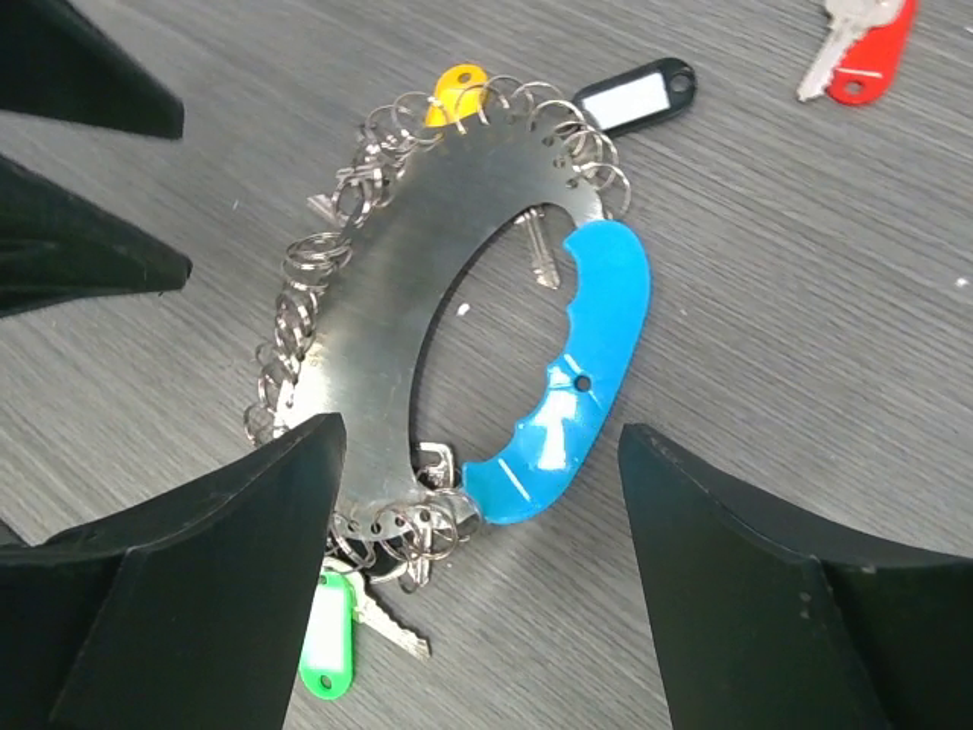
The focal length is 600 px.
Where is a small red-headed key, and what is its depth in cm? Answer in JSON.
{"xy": [867, 72], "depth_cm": 20.8}
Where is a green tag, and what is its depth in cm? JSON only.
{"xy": [326, 668], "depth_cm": 21.9}
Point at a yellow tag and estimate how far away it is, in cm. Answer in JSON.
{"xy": [461, 76], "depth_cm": 24.2}
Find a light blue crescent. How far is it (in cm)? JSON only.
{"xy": [514, 485], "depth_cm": 21.0}
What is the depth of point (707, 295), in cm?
21.4
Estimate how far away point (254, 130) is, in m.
0.259
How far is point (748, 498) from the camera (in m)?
0.094
